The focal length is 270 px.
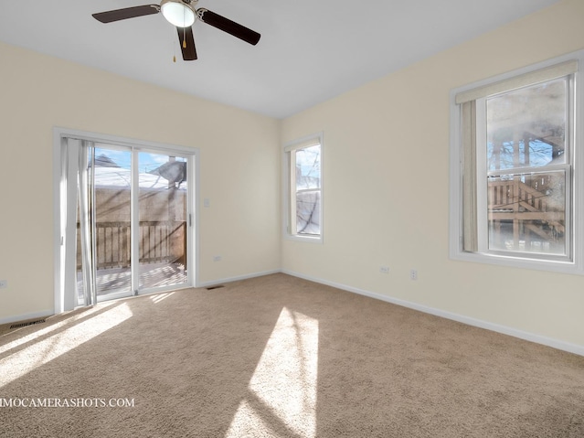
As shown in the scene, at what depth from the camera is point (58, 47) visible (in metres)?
2.87

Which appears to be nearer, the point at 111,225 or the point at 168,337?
the point at 168,337

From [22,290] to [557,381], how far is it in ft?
16.0

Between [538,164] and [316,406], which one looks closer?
[316,406]

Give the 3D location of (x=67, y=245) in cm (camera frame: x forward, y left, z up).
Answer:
(318, 266, -31)

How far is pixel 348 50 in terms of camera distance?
9.64ft

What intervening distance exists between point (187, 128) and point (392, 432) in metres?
4.20

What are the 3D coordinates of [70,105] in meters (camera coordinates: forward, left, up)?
(3.16, 2.61, 1.34)

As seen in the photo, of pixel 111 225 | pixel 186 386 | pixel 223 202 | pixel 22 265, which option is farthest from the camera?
pixel 223 202

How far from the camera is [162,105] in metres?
3.83

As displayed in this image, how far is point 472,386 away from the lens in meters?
1.79

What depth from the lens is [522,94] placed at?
2.54 m

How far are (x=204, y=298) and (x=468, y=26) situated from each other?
4.23m

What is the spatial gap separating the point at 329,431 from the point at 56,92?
420 centimetres

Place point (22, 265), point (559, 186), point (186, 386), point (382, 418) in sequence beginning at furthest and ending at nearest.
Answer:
point (22, 265) > point (559, 186) > point (186, 386) > point (382, 418)

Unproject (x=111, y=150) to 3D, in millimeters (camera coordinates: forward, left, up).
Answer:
(3569, 2404, 911)

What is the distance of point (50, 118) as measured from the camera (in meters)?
3.04

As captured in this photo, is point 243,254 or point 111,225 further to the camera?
point 243,254

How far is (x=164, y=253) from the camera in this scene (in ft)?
13.2

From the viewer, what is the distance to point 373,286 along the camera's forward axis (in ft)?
12.0

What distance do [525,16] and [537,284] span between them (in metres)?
2.39

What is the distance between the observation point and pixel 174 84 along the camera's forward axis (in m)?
3.72

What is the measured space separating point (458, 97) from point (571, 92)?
0.85 metres
